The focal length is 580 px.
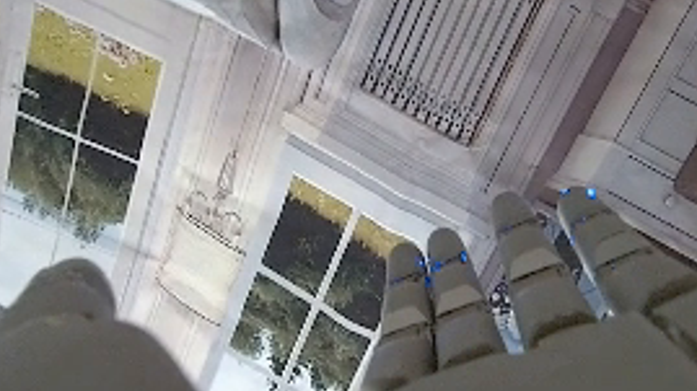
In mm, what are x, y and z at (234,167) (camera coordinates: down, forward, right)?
(-31, 716, -137)

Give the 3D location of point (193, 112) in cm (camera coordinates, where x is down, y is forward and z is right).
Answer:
(-9.2, 71.4, -18.6)

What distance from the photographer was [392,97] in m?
0.634

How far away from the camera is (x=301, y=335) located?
73.5 cm

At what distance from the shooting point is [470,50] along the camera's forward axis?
23.90 inches

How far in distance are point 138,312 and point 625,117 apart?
2.190 feet

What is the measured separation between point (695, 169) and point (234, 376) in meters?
0.617

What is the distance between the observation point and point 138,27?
68.4 cm

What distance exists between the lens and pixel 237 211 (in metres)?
0.729

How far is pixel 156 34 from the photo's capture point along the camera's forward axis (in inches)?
27.01

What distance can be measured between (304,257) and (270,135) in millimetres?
142

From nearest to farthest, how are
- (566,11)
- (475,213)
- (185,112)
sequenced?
(566,11) < (475,213) < (185,112)

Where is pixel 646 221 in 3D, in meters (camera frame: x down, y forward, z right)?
(0.028, 0.648, 0.347)

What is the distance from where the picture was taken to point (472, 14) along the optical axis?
59.8cm

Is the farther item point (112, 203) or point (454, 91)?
point (112, 203)

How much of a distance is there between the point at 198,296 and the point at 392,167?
319 millimetres

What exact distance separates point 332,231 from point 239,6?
0.259 metres

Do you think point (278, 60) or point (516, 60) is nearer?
point (516, 60)

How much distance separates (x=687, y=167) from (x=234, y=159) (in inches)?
20.67

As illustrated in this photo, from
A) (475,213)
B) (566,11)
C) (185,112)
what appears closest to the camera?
(566,11)

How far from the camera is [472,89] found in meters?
0.617

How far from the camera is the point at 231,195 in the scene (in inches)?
28.64

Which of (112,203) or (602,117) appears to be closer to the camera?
(602,117)
